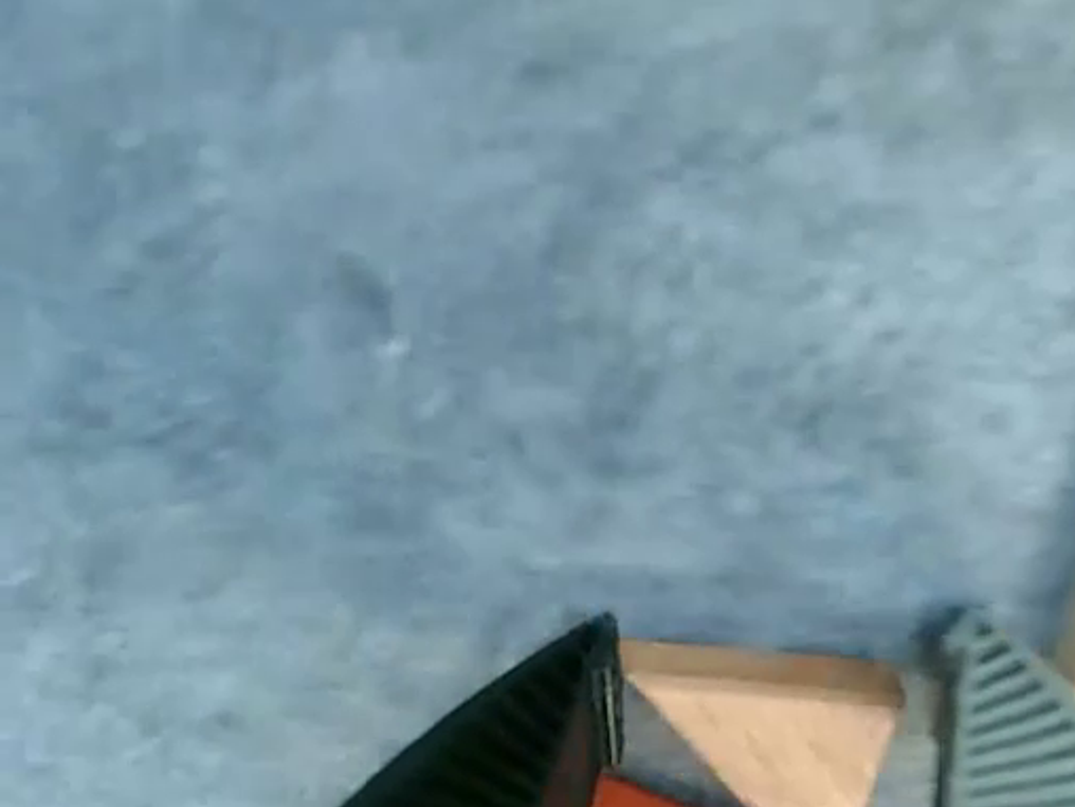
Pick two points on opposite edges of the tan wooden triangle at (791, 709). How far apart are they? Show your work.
Real size ≈ 2.2 cm
Edge pixels: (718, 778), (849, 657)
Size in pixels = √((849 − 718)² + (778 − 657)²) = 178 px
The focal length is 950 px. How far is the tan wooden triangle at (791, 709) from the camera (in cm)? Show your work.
Depth = focal length × real size ÷ size in pixels = 950 × 2.2 ÷ 178 = 11.7 cm
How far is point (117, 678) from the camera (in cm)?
12.1
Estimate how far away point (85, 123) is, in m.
0.089
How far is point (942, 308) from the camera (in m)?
0.096
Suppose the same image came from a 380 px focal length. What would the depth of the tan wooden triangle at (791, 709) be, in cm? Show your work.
Depth = focal length × real size ÷ size in pixels = 380 × 2.2 ÷ 178 = 4.7 cm
